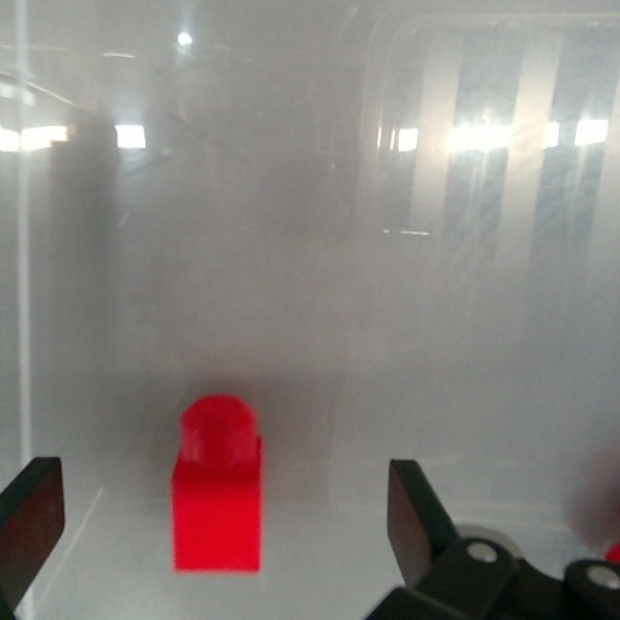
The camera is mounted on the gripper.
Q: So how far away from us is the block located at (217, 486) in this picture, in inches? Roughly is fine.
A: Roughly 7 in
Q: Tell me if the block located at (217, 486) is wider than 0.7 in.
A: Yes
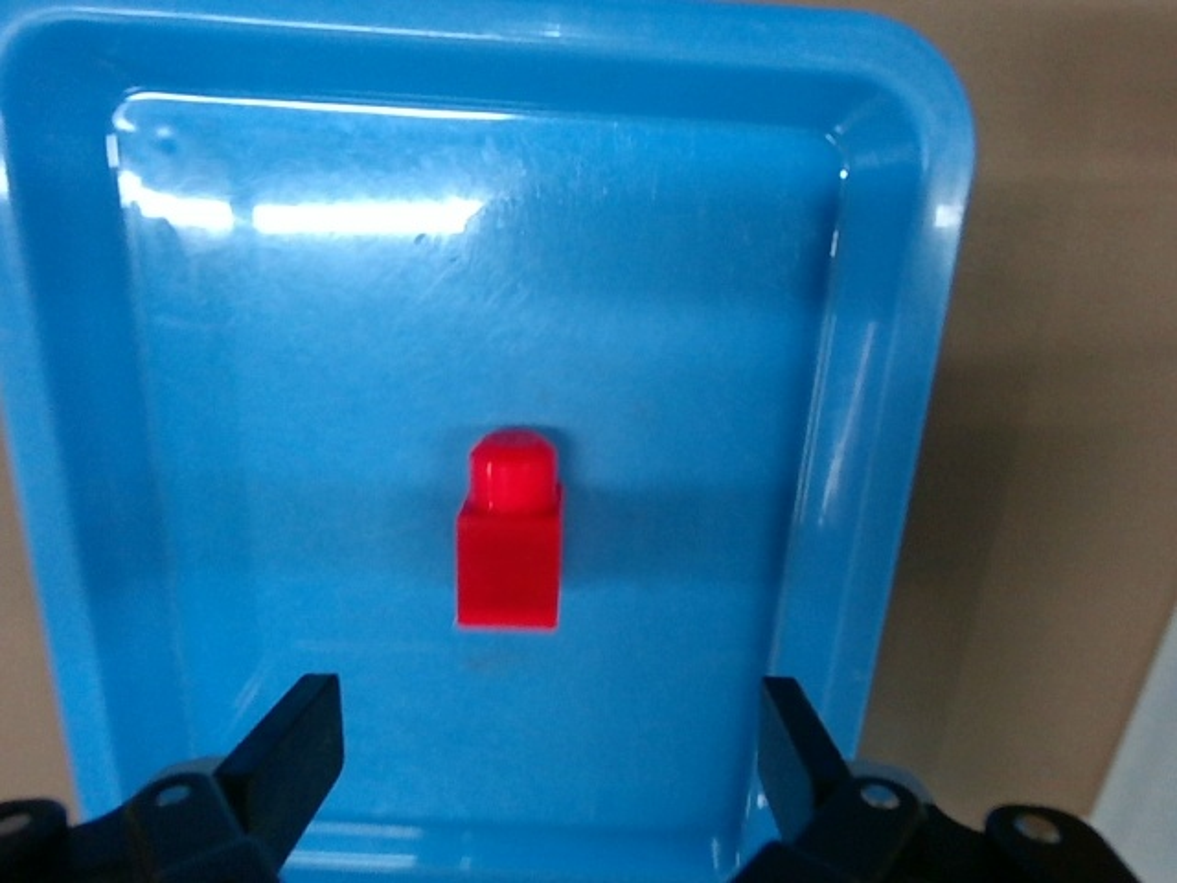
Q: So how far away from us is the blue tray located at (883, 368) in this picture, in inches? Roughly is fine.
A: Roughly 8 in
Q: Tell me if the red block located at (510, 534) is wider than 0.54 in.
A: Yes
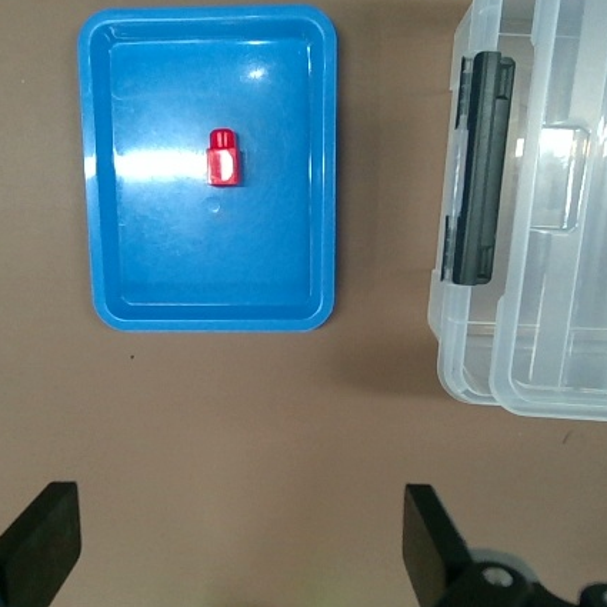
Q: So how far away from us is the black latch located at (480, 189) in this picture, in inches? Roughly is fine.
A: Roughly 17 in
Q: Tell me if the blue tray located at (107, 173) is wider than 6.2 in.
A: Yes
